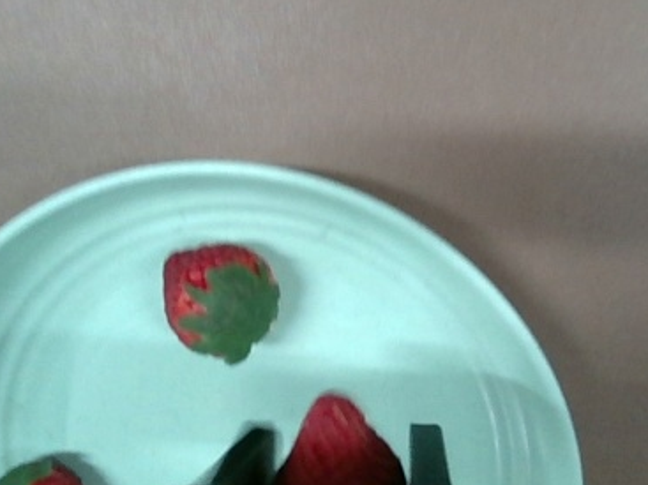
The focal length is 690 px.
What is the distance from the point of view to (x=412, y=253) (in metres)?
0.183

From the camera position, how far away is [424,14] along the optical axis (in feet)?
0.615

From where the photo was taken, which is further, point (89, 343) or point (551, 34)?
point (89, 343)

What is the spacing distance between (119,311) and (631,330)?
154 millimetres

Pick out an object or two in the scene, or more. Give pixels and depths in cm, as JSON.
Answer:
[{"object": "pale mint-green plate", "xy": [412, 309], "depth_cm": 19.9}]

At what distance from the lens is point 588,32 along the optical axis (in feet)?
0.597

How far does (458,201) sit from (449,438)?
0.072 meters

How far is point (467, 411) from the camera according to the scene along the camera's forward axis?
203mm

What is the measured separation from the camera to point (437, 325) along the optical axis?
0.198m

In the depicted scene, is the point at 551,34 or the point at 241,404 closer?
the point at 551,34

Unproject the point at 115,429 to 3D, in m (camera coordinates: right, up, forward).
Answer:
(-0.065, -0.059, 0.222)

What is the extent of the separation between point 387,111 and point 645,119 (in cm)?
7.3

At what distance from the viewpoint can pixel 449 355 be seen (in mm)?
200

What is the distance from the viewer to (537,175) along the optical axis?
192 millimetres

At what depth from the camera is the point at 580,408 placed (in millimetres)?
204

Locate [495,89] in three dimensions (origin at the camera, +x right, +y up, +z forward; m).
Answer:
(0.048, 0.043, 0.189)
